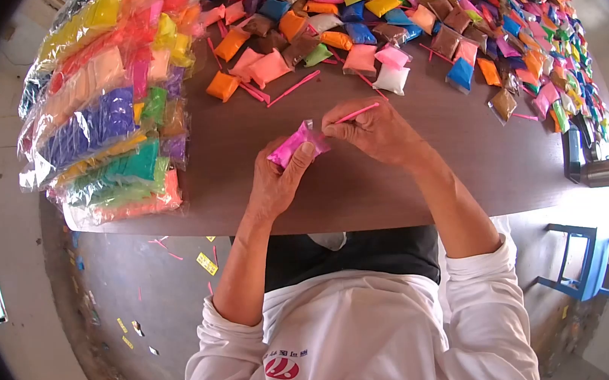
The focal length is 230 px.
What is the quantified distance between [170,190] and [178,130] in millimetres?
100

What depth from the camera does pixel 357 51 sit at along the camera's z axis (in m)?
0.329

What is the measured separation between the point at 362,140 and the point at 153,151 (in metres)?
0.282

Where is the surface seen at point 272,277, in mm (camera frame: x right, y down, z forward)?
(-65, 177, 441)

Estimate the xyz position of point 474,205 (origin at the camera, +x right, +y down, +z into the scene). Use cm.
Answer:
(21.7, 1.8, 23.8)

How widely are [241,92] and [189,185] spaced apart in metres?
0.184

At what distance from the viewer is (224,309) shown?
30.0 centimetres

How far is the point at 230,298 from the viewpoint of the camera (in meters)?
0.300

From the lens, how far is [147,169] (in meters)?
0.269

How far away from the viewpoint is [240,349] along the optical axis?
266 mm

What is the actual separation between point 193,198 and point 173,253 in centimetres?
89.3

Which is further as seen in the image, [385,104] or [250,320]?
[250,320]

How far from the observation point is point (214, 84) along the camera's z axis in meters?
0.354

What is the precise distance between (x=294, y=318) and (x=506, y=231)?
0.804 meters

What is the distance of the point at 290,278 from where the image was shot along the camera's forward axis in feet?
1.410

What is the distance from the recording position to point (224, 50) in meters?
0.361

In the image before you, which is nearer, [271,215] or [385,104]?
[385,104]

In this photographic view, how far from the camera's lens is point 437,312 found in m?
0.338

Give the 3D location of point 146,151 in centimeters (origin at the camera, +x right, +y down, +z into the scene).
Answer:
(-22.3, -5.5, 26.7)

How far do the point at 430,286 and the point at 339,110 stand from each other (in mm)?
369
